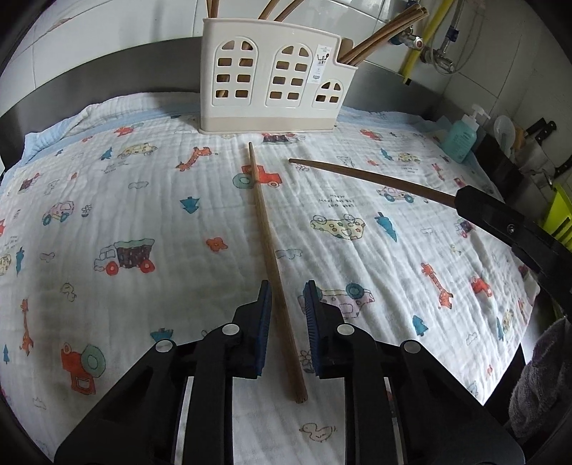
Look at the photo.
1. The spot at 274,151 or the spot at 297,190: which one is nearer the camera?
The spot at 297,190.
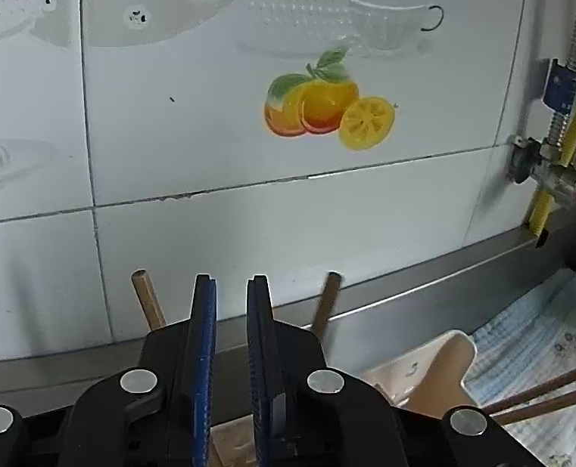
2. The spot at 446,254 or the spot at 551,280: which one is nearer the camera?
The spot at 446,254.
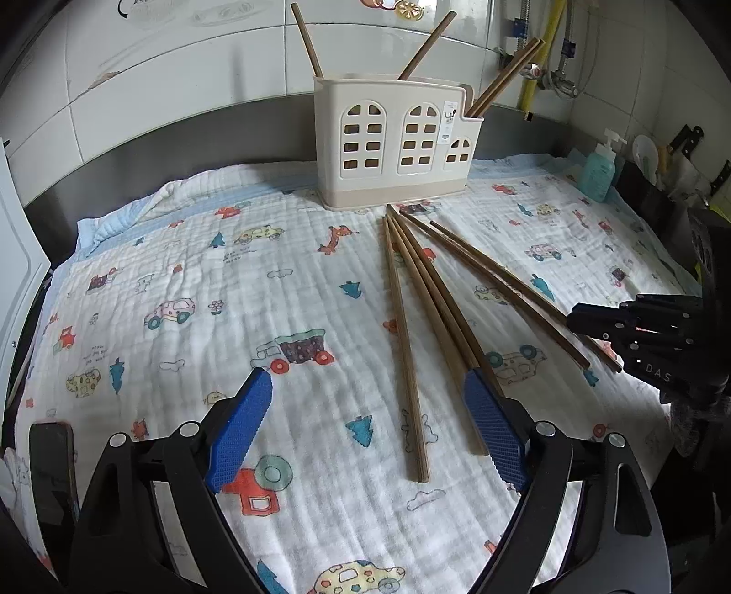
3. The spot at 250,163 or the spot at 240,371: which one is nearer the camera?
The spot at 240,371.
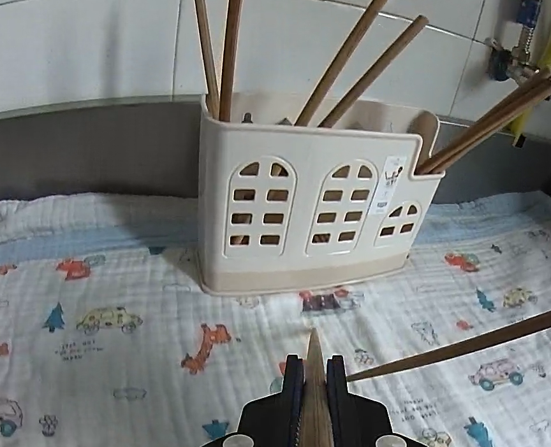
4. The spot at 489,129 or the spot at 252,260: which one is nearer the camera?
The spot at 489,129.
